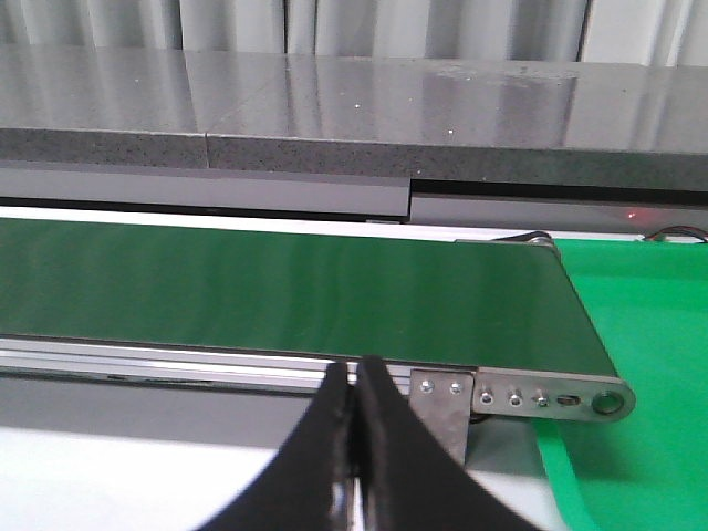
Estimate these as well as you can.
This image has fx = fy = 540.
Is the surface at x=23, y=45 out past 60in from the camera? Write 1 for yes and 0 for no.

0

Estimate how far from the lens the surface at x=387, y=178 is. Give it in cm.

About 59.5cm

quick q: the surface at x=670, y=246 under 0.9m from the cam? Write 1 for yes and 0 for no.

1

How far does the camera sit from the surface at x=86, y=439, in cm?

About 33.2cm

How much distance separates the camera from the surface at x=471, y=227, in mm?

About 619mm

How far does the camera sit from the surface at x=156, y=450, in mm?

About 325mm

